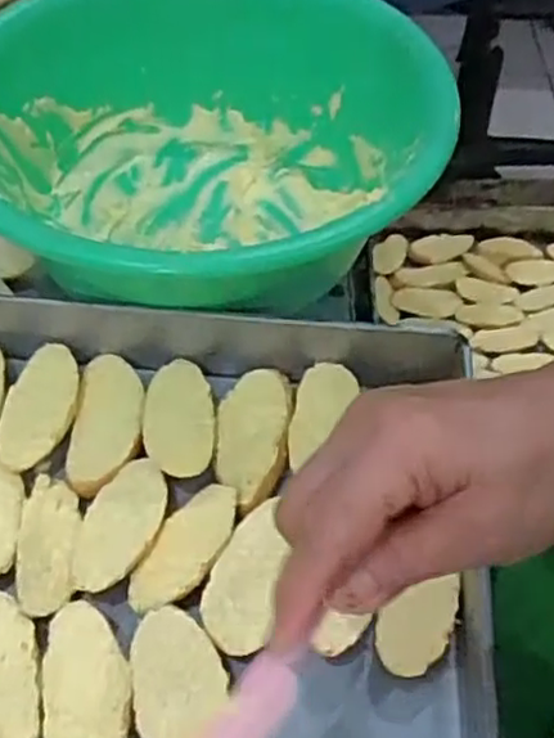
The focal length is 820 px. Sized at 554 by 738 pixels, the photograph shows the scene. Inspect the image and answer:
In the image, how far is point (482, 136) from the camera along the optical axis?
4.669 feet

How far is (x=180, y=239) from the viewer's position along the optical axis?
57.8 cm

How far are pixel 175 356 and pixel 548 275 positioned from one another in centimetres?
71.3

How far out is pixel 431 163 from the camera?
0.455 m

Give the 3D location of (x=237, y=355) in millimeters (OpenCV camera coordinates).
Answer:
(-24, -8, 489)

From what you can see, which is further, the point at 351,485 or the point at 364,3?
the point at 364,3

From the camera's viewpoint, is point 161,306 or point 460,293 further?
point 460,293

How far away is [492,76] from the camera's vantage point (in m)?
1.310

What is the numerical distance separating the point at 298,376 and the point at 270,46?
25.6 centimetres

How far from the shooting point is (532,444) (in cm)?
25.2

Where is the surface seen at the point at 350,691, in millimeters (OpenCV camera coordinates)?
(34, 151, 384)

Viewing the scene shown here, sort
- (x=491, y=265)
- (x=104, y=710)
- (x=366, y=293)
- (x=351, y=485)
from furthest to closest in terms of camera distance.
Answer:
(x=491, y=265) > (x=366, y=293) > (x=104, y=710) > (x=351, y=485)

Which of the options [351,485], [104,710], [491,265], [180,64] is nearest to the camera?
[351,485]

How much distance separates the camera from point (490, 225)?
1115 millimetres

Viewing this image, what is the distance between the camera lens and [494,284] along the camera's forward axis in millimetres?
1049

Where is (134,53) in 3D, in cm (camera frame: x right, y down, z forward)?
(-10.8, -23.9, 61.7)

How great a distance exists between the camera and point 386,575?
264mm

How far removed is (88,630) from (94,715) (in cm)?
4.0

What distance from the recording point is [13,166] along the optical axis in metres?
0.548

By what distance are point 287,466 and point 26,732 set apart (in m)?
0.184

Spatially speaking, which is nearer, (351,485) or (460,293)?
(351,485)

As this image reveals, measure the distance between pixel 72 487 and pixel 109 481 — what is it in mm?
21

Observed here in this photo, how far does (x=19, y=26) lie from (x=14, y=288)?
18.3 centimetres
